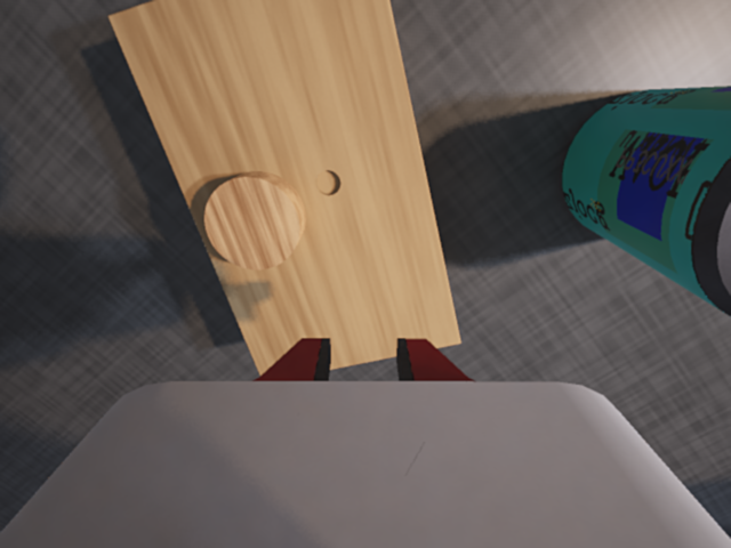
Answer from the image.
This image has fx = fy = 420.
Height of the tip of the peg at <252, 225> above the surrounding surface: 1.5 cm
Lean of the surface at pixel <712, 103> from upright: 0°
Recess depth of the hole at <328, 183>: 0.3 cm
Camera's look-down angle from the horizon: 68°
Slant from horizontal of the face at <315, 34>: 0°
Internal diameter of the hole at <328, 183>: 1.1 cm
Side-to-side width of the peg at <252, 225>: 3.8 cm
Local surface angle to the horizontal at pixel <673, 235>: 90°
